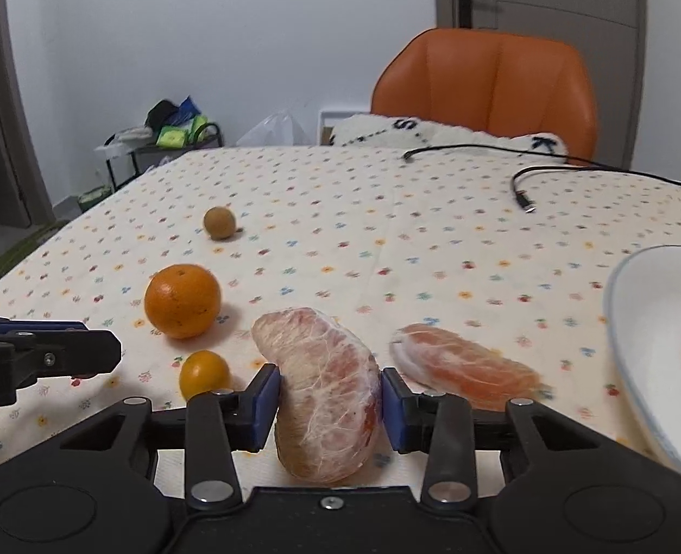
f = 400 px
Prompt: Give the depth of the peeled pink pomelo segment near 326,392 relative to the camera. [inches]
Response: ~4.8 in

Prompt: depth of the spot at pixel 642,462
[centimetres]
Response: ~5.3 cm

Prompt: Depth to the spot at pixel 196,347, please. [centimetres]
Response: ~20.8 cm

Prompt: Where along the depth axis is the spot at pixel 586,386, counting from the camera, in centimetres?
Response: ~16.7 cm

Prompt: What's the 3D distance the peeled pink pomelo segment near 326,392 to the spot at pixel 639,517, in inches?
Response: ~3.8 in

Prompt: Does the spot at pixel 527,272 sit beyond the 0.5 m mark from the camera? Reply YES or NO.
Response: NO

